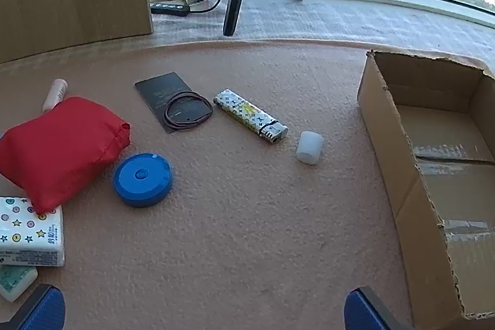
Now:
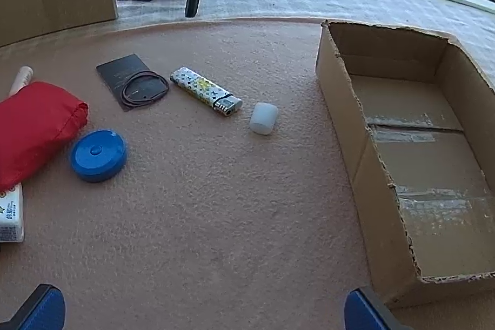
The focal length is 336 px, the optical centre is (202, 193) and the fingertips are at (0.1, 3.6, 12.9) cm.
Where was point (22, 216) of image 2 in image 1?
[63, 240]
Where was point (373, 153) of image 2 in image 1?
[422, 191]
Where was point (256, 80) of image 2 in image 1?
[300, 107]
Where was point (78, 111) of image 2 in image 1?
[121, 132]
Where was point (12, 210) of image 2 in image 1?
[53, 234]
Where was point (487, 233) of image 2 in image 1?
out of view
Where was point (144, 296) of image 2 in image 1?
[195, 327]
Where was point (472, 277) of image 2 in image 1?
out of view
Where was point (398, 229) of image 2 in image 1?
[445, 268]
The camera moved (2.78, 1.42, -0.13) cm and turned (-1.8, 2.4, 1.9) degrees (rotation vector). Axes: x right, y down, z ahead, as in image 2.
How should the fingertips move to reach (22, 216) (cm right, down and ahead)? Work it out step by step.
In image 1: (63, 240)
Lens distortion: too large to triangulate
Depth by eye ~ 24.0 cm
Right of the camera ~ -14.4 cm
Down from the camera ~ 1.9 cm
Offset = (right, down, depth) - fingertips = (-14.4, 1.9, 24.0) - (0.1, 3.6, 12.9) = (-14.5, -1.7, 11.1) cm
Between the fingers? no
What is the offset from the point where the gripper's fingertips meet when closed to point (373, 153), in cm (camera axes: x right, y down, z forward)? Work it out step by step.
In image 1: (422, 191)
Lens distortion: too large to triangulate
Depth by eye ~ 19.4 cm
Right of the camera ~ 10.9 cm
Down from the camera ~ -2.5 cm
Offset = (right, down, depth) - fingertips = (10.9, -2.5, 19.4) - (0.1, 3.6, 12.9) = (10.8, -6.1, 6.5) cm
Between the fingers? no
